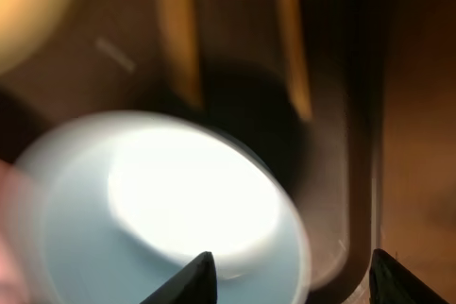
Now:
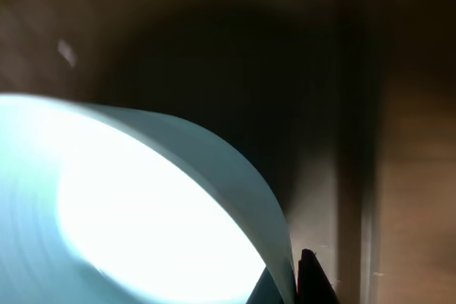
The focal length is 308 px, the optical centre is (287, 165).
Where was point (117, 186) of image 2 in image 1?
[168, 164]
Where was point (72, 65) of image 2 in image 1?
[126, 65]
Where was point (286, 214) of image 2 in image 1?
[307, 181]
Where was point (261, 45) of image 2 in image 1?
[284, 43]
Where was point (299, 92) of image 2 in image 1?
[315, 80]
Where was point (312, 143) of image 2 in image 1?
[327, 122]
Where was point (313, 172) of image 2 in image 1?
[328, 145]
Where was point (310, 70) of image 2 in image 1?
[323, 62]
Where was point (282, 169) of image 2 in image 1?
[303, 144]
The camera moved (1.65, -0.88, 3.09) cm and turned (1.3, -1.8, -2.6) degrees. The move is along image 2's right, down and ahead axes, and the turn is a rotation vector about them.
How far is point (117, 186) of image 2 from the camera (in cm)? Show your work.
In image 1: (168, 164)
Lens distortion: small
With the camera's turn undone = (168, 164) rotated by (-1.3, 1.8, 2.6) degrees = (179, 166)
Shift in x = 179 - 117 = 62 px
Pixels from centre = 179 - 287 = -108 px
Depth = (focal length × move right - pixels from centre × move ahead) / shift = (308 × 1.65 - (-108) × 3.09) / 62 = (508.2 - (-333.72)) / 62 = 841.92 / 62 = 13.6 cm
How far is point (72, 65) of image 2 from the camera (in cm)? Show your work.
In image 1: (126, 65)
Lens distortion: small
With the camera's turn undone = (126, 65) rotated by (-1.3, 1.8, 2.6) degrees = (144, 67)
Shift in x = 144 - 72 = 72 px
Pixels from centre = 144 - 287 = -143 px
Depth = (focal length × move right - pixels from centre × move ahead) / shift = (308 × 1.65 - (-143) × 3.09) / 72 = (508.2 - (-441.87)) / 72 = 950.07 / 72 = 13.2 cm
